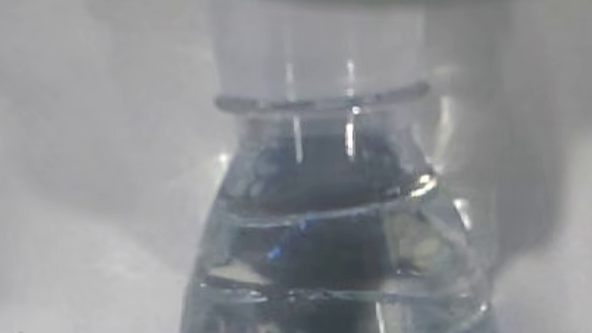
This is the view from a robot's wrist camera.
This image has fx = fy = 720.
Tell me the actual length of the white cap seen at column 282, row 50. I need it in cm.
close to 4.0 cm

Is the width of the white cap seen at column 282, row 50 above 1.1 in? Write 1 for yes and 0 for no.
0

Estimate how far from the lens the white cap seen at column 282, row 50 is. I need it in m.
Looks like 0.139 m.

